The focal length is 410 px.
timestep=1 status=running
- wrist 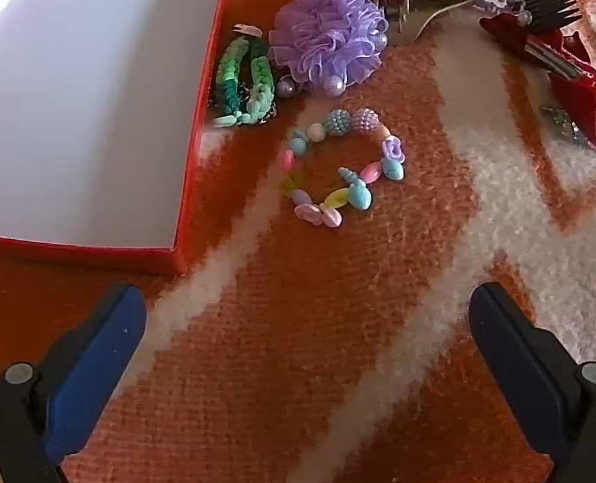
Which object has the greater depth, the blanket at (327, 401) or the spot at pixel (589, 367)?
the blanket at (327, 401)
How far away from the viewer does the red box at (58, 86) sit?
about 8.5 inches
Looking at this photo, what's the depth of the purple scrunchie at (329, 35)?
about 7.7 inches
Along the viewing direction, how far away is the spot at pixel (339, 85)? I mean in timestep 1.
about 8.0 inches
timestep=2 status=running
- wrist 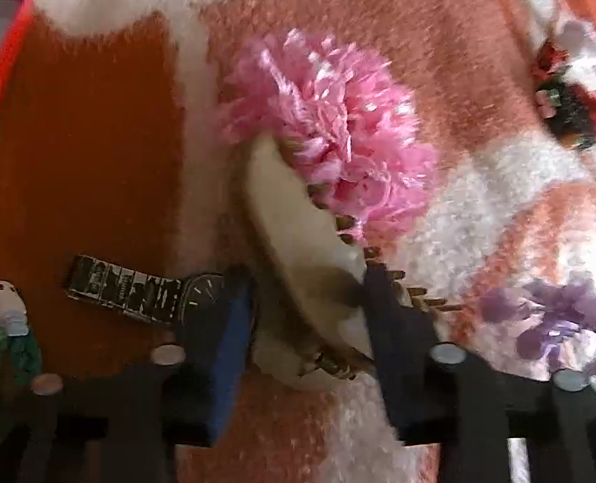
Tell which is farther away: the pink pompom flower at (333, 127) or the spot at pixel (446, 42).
the spot at pixel (446, 42)
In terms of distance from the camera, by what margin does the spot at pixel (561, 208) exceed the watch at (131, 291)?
about 3.8 inches
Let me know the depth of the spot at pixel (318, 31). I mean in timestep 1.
about 8.2 inches
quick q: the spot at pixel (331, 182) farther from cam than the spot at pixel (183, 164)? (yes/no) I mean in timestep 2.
no
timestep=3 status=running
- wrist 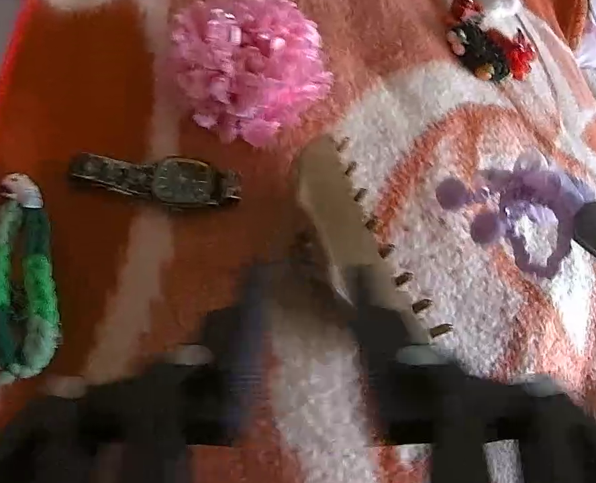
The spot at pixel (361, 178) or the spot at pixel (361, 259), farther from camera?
the spot at pixel (361, 178)
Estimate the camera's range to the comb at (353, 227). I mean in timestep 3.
about 6.8 inches
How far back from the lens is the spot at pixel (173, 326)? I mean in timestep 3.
about 6.5 inches
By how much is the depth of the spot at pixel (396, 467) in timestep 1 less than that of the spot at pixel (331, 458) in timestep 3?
0.9 inches
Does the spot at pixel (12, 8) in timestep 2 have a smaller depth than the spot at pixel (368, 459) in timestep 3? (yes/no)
yes
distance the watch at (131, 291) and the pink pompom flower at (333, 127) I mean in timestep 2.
about 3.6 inches
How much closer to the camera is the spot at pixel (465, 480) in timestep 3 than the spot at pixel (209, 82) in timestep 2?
4.7 inches
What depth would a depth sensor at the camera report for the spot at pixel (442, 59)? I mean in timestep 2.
about 8.9 inches
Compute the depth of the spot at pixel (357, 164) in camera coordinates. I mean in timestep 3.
about 9.1 inches
